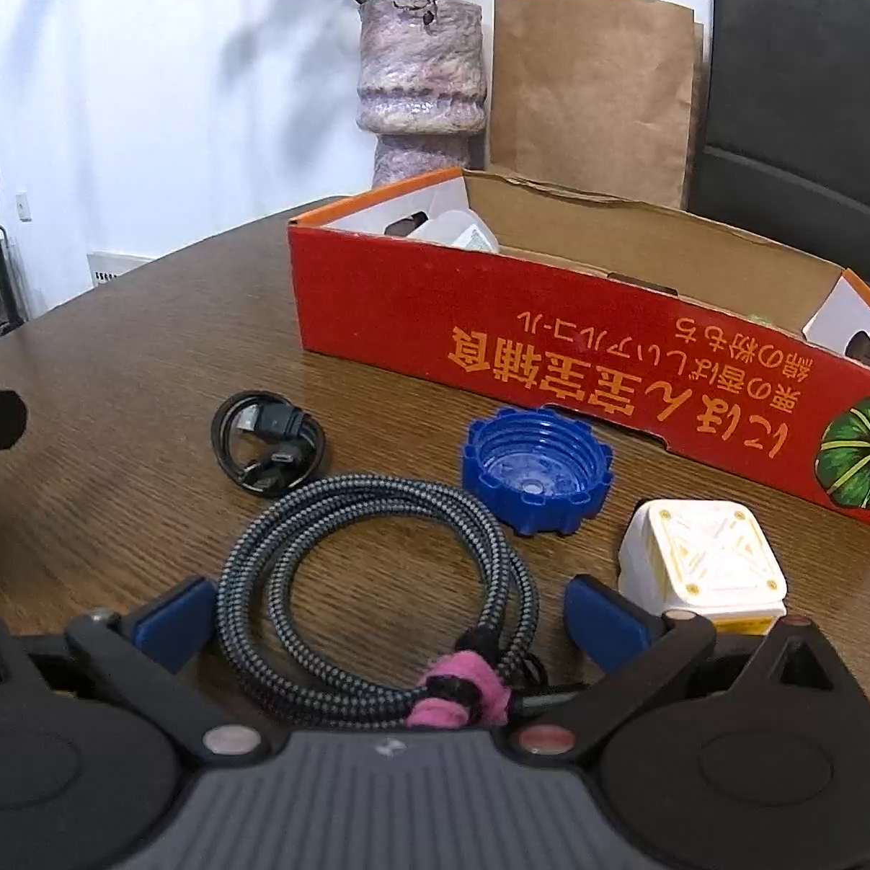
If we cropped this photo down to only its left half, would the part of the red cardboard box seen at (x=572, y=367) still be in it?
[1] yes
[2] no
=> 2
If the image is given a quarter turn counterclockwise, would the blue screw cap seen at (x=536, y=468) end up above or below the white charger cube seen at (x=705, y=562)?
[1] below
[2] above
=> 1
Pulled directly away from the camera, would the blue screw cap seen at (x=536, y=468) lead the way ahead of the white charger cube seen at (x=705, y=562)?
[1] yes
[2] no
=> 1
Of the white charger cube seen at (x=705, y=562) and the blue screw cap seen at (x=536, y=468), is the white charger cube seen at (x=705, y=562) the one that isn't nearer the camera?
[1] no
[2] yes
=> 1
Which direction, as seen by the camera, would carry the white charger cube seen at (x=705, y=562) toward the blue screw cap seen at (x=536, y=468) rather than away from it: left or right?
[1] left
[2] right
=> 1
